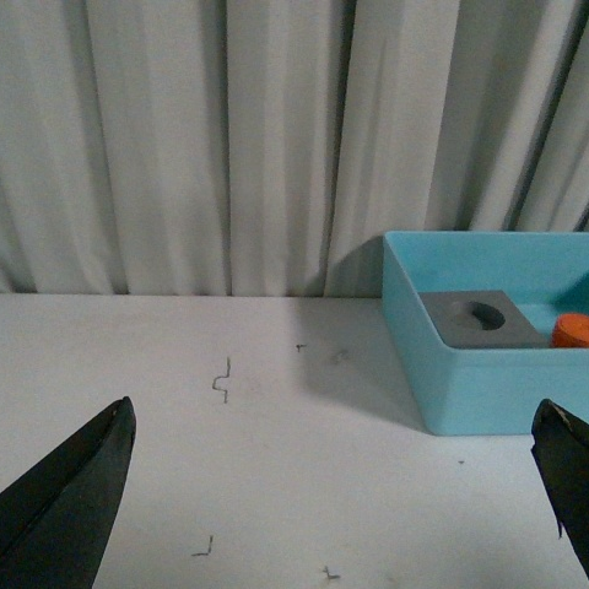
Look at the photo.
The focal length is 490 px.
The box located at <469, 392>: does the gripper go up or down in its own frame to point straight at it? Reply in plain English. In the end effector's frame, pointing straight at the box located at <469, 392> requires the gripper to move down.
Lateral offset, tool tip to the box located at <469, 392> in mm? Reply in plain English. The lateral offset of the box located at <469, 392> from the gripper fingertips is 149 millimeters to the right.
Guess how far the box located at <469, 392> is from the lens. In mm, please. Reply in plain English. The box located at <469, 392> sits 406 millimeters from the camera.
